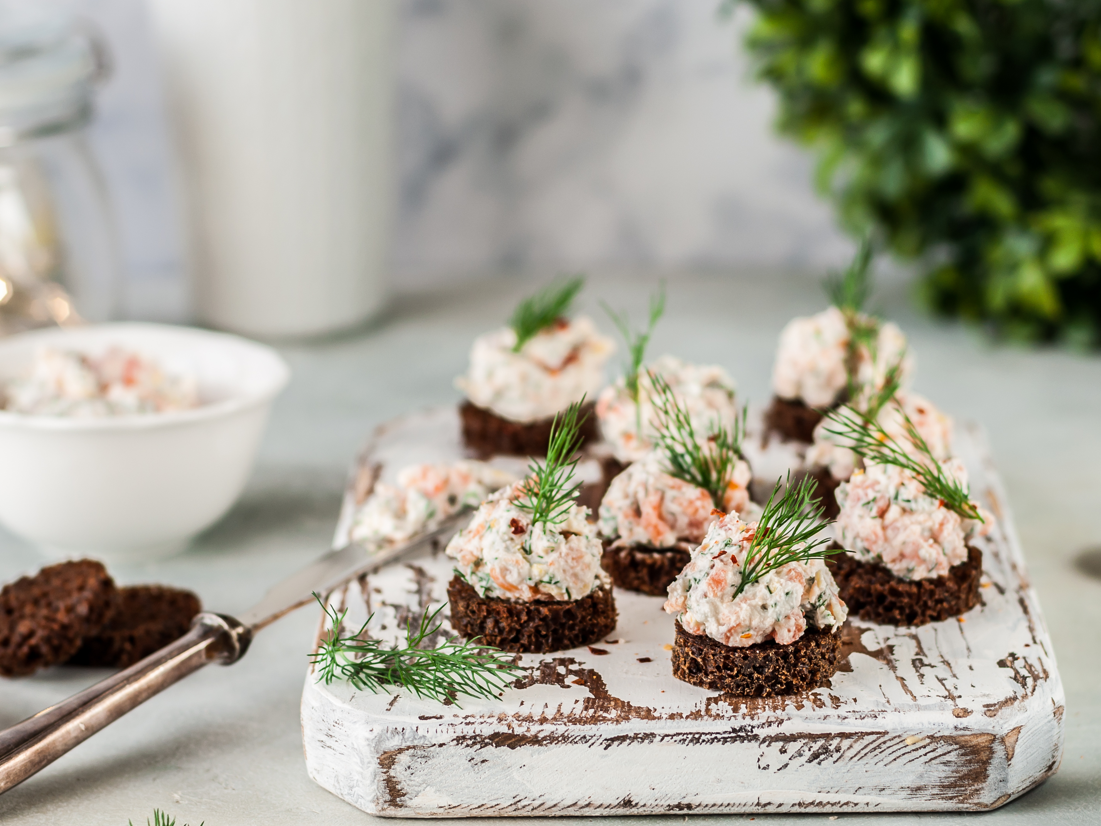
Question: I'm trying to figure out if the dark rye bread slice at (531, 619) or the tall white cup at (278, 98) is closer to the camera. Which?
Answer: the dark rye bread slice

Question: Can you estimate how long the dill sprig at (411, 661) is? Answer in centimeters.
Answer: around 5.0 centimetres

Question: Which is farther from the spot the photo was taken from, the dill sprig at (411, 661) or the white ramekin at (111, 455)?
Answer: the white ramekin

